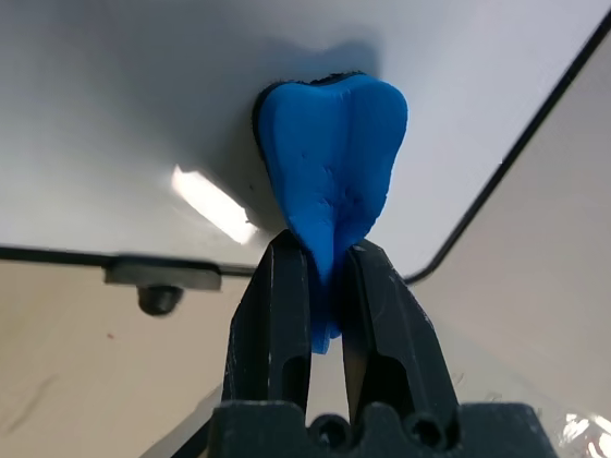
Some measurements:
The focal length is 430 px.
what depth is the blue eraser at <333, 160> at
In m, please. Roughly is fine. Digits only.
0.10
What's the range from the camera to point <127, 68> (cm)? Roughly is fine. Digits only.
9
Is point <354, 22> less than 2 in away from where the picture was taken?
No
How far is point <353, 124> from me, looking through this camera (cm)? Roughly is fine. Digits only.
10
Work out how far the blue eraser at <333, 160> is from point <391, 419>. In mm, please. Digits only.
58
